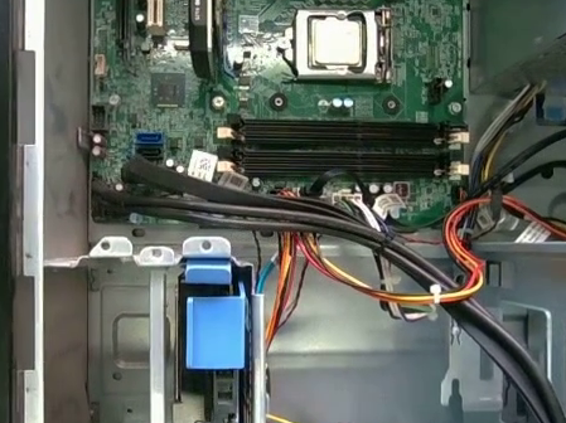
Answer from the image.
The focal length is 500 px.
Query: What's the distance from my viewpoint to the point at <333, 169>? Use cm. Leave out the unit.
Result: 32.4
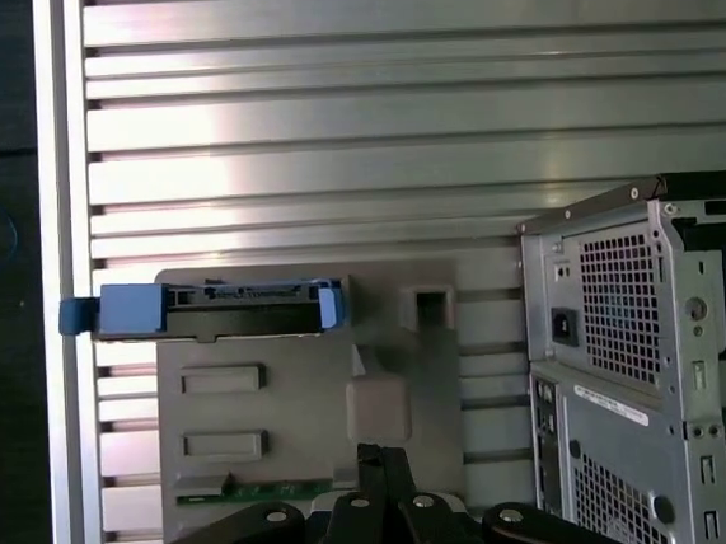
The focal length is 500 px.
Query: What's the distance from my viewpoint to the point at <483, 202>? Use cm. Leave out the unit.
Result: 37.8
